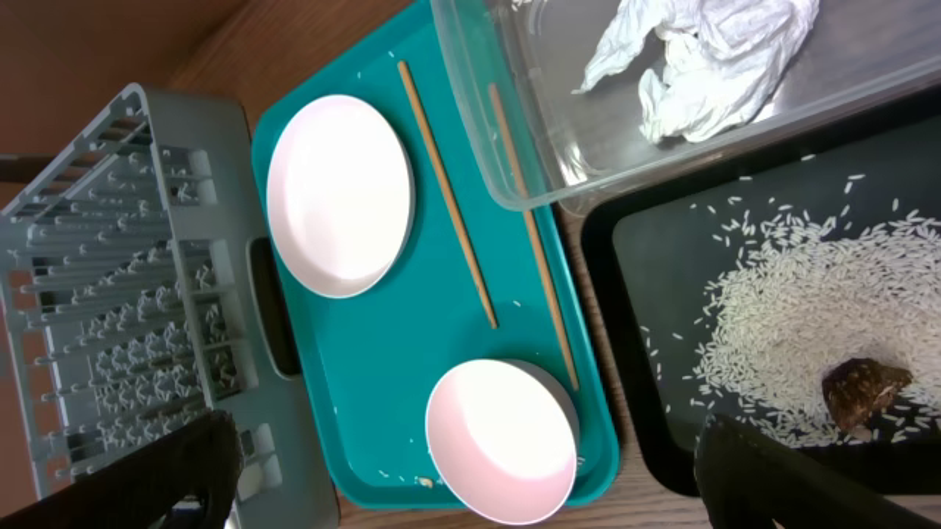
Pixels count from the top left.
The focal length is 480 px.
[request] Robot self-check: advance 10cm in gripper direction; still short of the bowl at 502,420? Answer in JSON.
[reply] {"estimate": true}
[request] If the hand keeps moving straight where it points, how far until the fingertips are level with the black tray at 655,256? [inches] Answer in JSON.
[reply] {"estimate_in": 8.7}
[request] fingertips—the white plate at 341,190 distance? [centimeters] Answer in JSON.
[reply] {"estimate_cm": 39.4}
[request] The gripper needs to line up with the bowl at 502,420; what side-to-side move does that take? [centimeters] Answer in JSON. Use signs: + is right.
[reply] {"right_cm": 2.7}
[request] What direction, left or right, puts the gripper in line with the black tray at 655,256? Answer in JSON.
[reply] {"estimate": "right"}
